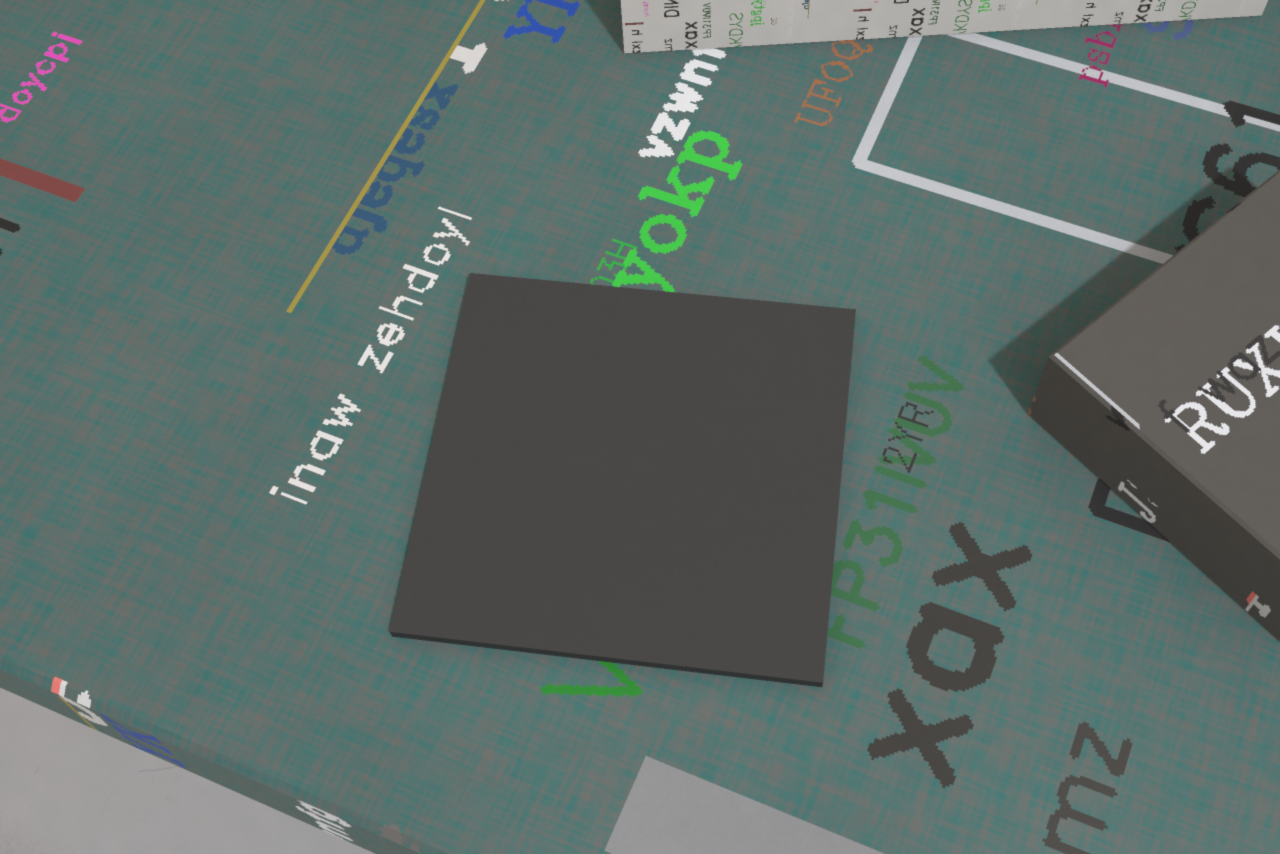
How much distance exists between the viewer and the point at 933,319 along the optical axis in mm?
390

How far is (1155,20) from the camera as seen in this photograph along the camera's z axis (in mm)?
431

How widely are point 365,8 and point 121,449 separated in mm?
145

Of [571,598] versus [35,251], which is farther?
[35,251]

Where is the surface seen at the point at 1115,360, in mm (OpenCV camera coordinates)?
(104, -15, 351)

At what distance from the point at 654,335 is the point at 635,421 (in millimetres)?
24

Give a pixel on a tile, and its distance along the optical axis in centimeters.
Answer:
(634, 480), 36.9 centimeters

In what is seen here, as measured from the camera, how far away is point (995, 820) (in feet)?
1.090

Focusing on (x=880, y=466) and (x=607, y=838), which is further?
(x=880, y=466)

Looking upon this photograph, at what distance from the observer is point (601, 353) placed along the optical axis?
38.6 cm

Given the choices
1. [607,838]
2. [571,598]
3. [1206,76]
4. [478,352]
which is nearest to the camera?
[607,838]

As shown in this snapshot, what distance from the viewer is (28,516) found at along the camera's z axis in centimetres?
37.4

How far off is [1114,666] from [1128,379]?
0.062m

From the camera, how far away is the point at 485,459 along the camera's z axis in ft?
1.225

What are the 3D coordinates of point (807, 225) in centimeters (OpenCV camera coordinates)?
(4.2, -5.1, 40.5)

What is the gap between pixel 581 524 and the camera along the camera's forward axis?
1.196 ft

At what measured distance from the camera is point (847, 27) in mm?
428

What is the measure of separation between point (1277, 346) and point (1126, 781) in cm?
10.0
